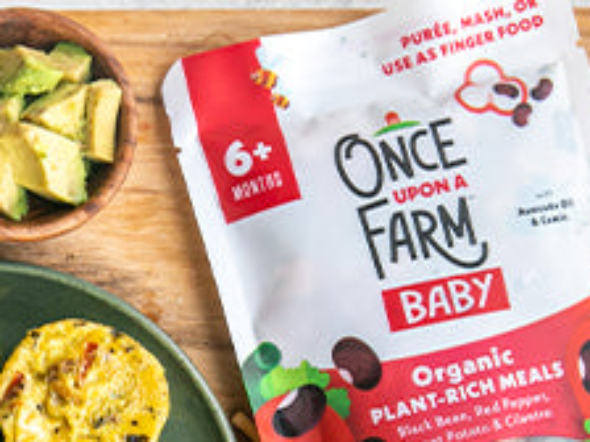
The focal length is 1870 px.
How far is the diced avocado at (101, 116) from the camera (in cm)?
65.2
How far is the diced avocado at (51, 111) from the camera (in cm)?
64.9
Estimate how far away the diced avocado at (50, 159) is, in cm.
64.7
